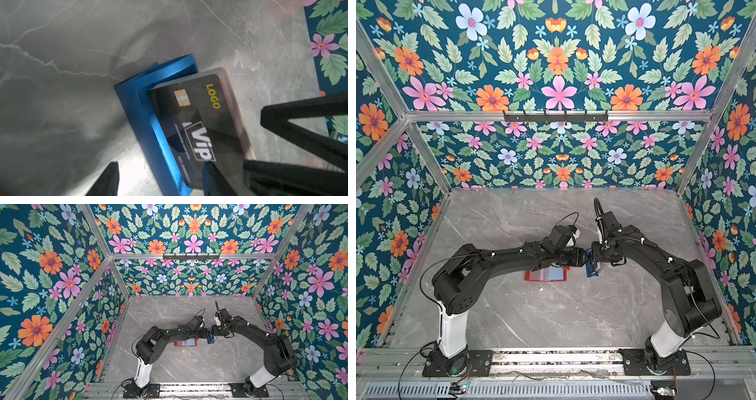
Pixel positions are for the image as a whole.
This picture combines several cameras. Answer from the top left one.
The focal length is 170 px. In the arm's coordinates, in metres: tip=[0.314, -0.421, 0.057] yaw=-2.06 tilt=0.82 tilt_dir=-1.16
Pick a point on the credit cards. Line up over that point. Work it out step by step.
Credit cards: pixel (191, 105)
Going straight down, the gripper lands at: (162, 172)
Offset right in the picture ≈ 0.020 m
Offset up in the picture ≈ 0.035 m
Picture right, in the arm's axes = (cos(yaw), sin(yaw)) = (cos(-2.06), sin(-2.06)) = (-0.470, -0.883)
Picture up, in the arm's axes = (-sin(yaw), cos(yaw)) = (0.883, -0.470)
Move = offset right × picture right + offset up × picture up = 0.020 × (-0.470, -0.883) + 0.035 × (0.883, -0.470) = (0.022, -0.034) m
Goal = tip + move = (0.314, -0.421) + (0.022, -0.034) = (0.336, -0.455) m
Distance to move = √(0.022² + (-0.034)²) = 0.040 m
Lined up before moving (within 0.02 m)? 0.040 ≥ 0.02, so no
